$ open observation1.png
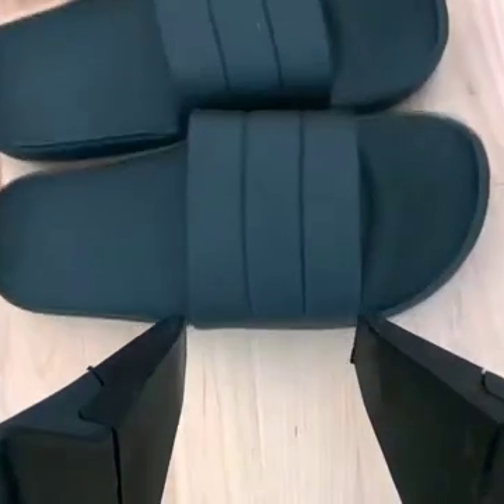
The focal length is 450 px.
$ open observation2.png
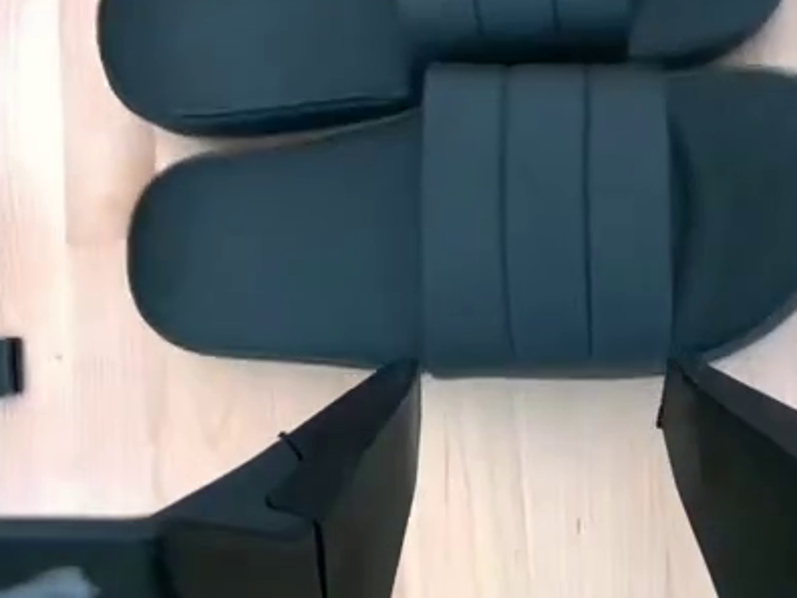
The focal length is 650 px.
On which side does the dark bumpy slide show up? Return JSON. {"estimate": "left"}
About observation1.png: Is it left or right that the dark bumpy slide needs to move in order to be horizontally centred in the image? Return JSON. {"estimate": "right"}
